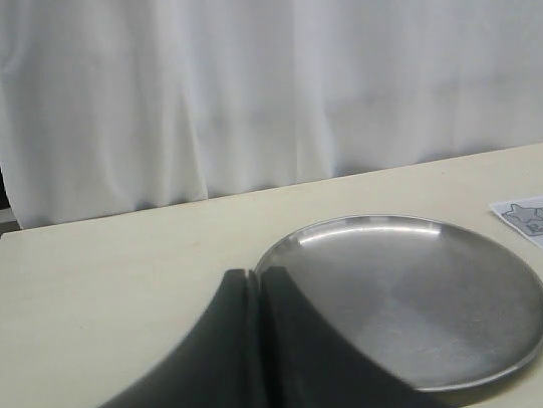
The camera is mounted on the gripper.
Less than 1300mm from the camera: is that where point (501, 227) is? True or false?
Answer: true
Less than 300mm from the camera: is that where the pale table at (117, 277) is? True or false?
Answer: false
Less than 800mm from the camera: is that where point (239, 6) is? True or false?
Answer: true
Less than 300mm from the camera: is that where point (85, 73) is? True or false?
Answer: false
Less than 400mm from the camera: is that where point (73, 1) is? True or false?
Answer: false
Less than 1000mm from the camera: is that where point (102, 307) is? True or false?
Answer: true
